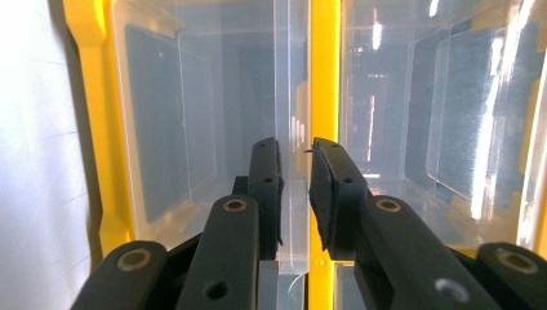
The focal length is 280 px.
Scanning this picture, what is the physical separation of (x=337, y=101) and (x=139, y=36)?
0.104m

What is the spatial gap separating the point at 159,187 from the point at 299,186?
0.293ft

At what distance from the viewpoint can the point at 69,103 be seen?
0.126 m

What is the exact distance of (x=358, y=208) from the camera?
77 millimetres

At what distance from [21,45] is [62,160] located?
4.7 cm

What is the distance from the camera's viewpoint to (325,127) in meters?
0.107

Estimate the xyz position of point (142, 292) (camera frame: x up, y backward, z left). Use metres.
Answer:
(-0.025, -0.050, 0.023)

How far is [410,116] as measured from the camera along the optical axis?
22.5 cm

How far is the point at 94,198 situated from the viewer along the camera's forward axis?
142mm

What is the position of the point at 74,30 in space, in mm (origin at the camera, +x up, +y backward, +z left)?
(52, -116, 83)

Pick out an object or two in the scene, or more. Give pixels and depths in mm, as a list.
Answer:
- yellow divider [325,78]: 107 mm

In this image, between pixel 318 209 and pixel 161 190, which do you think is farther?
pixel 161 190

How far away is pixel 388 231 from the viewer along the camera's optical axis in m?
0.062

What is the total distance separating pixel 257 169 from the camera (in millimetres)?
84

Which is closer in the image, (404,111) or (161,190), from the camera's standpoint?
(161,190)

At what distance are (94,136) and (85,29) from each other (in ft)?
0.148

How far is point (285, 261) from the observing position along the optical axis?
11.4 centimetres

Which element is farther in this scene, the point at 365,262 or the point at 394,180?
the point at 394,180
